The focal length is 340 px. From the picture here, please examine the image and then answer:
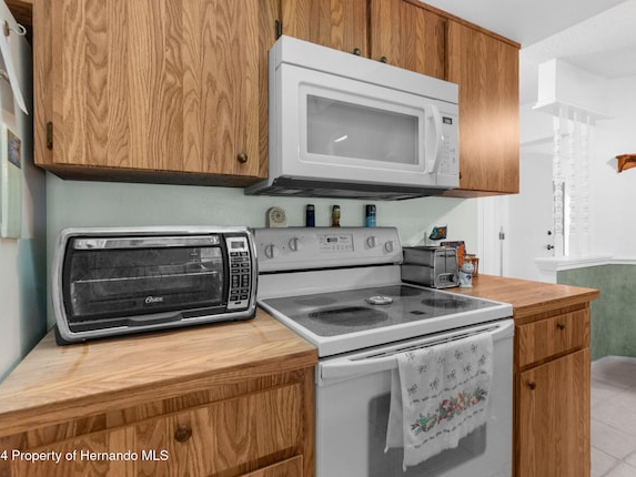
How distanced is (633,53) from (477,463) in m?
3.20

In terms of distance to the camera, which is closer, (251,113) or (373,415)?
(373,415)

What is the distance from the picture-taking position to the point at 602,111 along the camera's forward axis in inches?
119

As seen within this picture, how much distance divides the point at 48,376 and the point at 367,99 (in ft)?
4.09

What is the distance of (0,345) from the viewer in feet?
2.57

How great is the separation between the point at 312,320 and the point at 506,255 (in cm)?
318

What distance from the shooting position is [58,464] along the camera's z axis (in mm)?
660

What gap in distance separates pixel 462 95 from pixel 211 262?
4.57 ft

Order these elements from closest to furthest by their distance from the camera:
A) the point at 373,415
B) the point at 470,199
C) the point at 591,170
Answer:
the point at 373,415 < the point at 470,199 < the point at 591,170

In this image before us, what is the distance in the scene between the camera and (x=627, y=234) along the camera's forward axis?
3.08 m

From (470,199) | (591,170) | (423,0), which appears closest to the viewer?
(423,0)

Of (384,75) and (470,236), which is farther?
(470,236)

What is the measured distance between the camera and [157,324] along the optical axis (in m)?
1.00

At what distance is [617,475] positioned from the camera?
5.65 ft

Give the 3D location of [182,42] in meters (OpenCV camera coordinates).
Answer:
(-0.42, -0.60, 1.07)

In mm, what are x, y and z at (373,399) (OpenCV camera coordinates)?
(154, 446, 951)

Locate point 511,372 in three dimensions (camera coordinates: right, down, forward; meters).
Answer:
(0.71, 0.49, 1.26)

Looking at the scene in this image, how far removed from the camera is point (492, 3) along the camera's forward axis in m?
1.54

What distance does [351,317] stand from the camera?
1153 millimetres

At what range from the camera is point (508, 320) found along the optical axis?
126 centimetres

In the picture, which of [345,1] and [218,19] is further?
[345,1]

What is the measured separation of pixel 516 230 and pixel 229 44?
11.6 ft

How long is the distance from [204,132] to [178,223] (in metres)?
0.42
